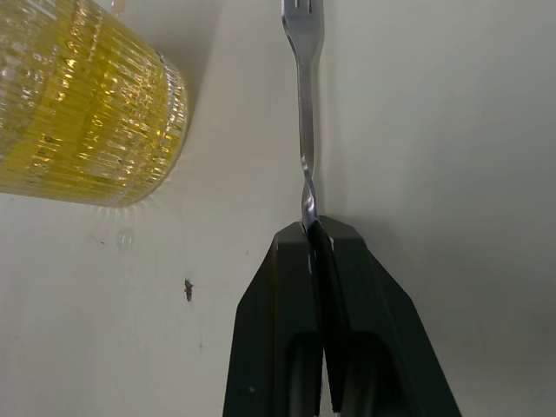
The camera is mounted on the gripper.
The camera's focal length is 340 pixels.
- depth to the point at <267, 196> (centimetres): 11
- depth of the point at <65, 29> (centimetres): 9
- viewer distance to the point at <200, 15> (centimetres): 14
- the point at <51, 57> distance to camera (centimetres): 9
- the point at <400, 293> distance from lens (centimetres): 7
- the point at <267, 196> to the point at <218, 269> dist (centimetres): 3
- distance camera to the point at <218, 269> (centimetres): 12
